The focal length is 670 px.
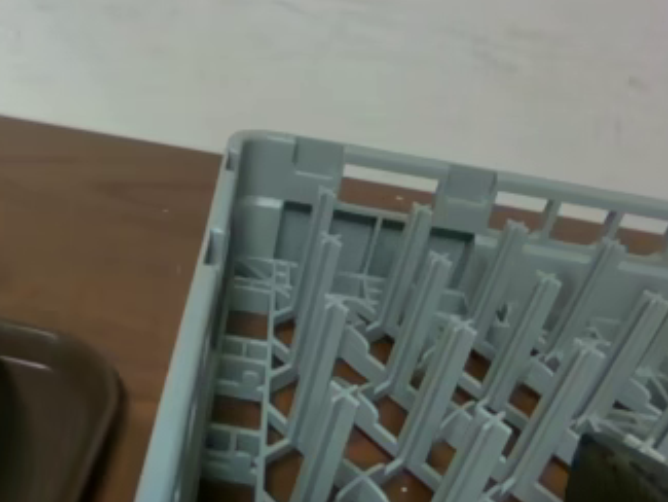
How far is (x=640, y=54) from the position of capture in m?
0.554

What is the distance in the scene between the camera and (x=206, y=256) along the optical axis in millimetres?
262

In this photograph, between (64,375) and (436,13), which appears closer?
(64,375)

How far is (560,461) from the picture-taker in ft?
1.133

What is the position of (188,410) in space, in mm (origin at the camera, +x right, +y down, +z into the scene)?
(-44, 48, 197)

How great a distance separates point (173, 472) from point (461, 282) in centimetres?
28.3

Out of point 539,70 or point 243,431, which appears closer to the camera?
point 243,431

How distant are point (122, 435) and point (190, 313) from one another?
0.342ft

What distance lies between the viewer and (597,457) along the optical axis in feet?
0.313

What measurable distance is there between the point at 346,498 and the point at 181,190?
0.308m

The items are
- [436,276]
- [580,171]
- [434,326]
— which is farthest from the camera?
[580,171]

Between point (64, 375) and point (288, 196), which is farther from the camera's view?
point (288, 196)

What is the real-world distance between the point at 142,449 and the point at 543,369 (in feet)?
0.742

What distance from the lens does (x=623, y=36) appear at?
0.546 metres

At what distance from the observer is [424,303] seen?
1.156 ft

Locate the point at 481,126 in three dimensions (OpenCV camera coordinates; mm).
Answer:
(119, -103, 577)

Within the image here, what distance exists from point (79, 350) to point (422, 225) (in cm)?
20.7

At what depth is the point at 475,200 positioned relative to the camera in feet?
1.341

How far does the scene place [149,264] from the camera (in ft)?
1.384

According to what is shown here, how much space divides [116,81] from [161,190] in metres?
0.115

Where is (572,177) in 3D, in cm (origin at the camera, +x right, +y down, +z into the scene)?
(19.8, -6.2, 60.2)

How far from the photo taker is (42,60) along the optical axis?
534 mm

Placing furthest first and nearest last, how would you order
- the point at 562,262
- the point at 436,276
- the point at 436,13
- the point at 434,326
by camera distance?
1. the point at 436,13
2. the point at 562,262
3. the point at 434,326
4. the point at 436,276
